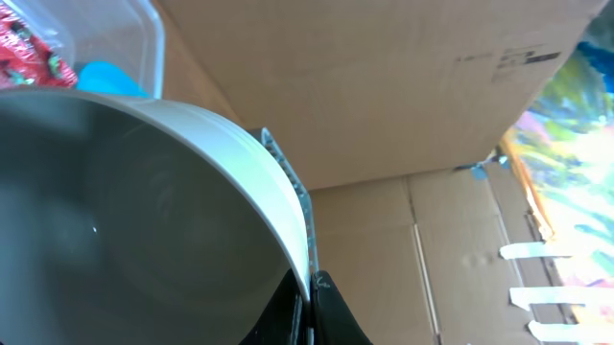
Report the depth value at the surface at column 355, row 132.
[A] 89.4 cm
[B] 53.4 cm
[A] 89.4 cm
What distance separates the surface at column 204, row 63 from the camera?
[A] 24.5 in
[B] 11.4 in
[A] 24.5 in
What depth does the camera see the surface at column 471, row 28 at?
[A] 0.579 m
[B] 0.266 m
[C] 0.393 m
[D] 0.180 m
[A] 0.579 m
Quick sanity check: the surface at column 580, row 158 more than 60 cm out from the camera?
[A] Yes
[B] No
[A] Yes
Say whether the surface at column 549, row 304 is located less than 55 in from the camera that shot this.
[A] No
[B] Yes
[B] Yes
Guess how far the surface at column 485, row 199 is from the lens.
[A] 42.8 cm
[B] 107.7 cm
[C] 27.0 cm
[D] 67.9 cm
[B] 107.7 cm
